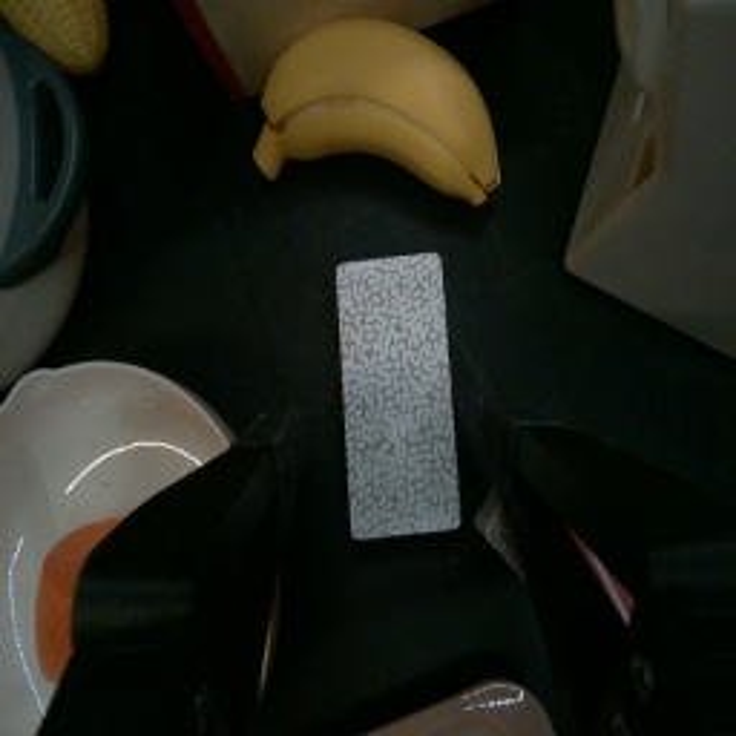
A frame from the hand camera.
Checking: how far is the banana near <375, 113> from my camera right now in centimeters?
16.2 cm.
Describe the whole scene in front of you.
You are looking down at a dark surface, with your black gripper fingers on either side of a pale, speckled rectangular piece. Around it are a yellow bunch of bananas, a white bowl with something orange in it, a pale container with a green handle, and a whitish carton-like object. Part of a yellow ear of corn shows in a top corner, and the lighting is dim.
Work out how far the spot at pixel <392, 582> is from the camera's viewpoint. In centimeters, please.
16.5 cm.
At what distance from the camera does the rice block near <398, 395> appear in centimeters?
16.3 cm.
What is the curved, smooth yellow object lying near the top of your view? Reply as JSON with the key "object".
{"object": "bananas"}
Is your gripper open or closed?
Your gripper is open, with a gap between its fingers.
